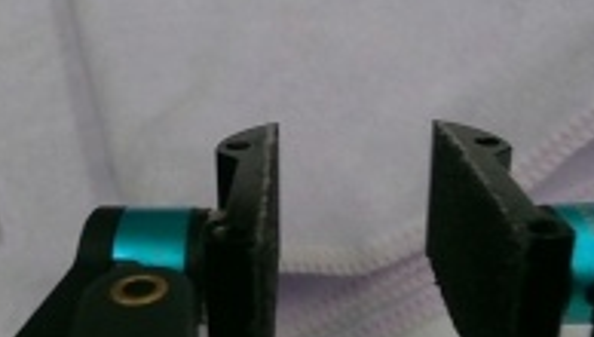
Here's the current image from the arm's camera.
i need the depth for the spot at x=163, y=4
23.3 centimeters
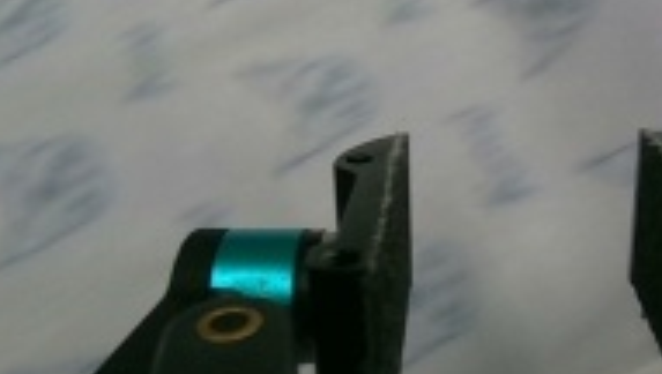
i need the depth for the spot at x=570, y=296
14.6 centimeters
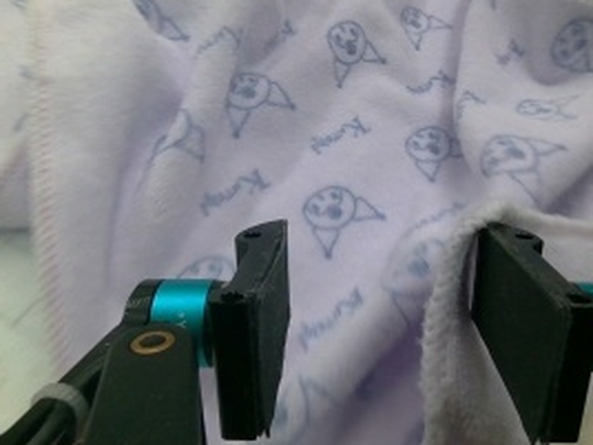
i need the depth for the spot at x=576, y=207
13.4 centimeters
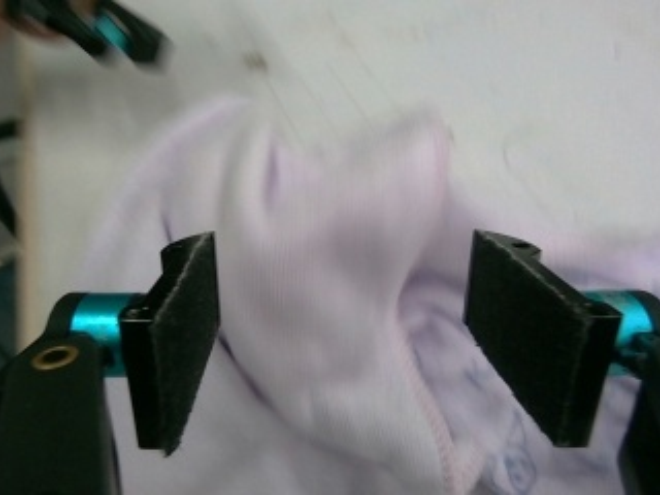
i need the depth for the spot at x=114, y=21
24.5 centimeters
